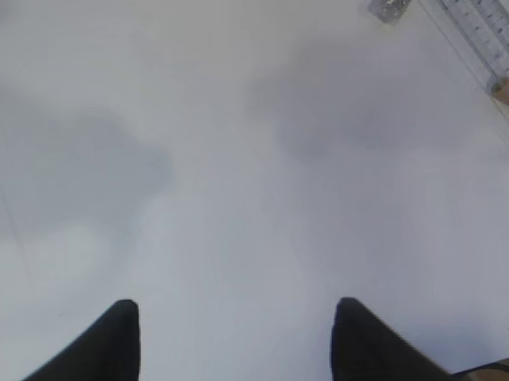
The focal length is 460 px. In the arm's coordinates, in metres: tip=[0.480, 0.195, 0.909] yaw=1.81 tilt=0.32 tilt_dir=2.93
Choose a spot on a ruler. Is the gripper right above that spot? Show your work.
Ruler: pixel (481, 30)
Spot straight below the gripper: (196, 244)
Gap right in the image ≈ 0.172 m
Gap up in the image ≈ 0.127 m
Image right, in the arm's axes = (cos(yaw), sin(yaw)) = (cos(1.81), sin(1.81)) = (-0.237, 0.972)
Image up, in the arm's axes = (-sin(yaw), cos(yaw)) = (-0.972, -0.237)
Move = gap right * image right + gap up * image up = 0.172 * (-0.237, 0.972) + 0.127 * (-0.972, -0.237) = (-0.164, 0.137) m
Goal = tip + move = (0.480, 0.195) + (-0.164, 0.137) = (0.316, 0.332) m
Length of the move = sqrt((-0.164)^2 + 0.137^2) = 0.214 m
Lined up (within 0.02 m)? 0.214 >= 0.02, so no
